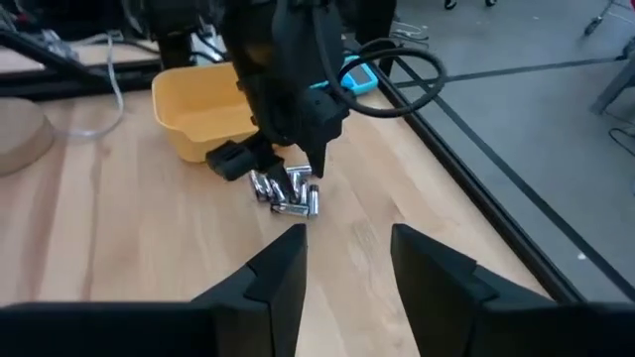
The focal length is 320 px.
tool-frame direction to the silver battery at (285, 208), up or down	down
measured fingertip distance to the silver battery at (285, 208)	30 centimetres
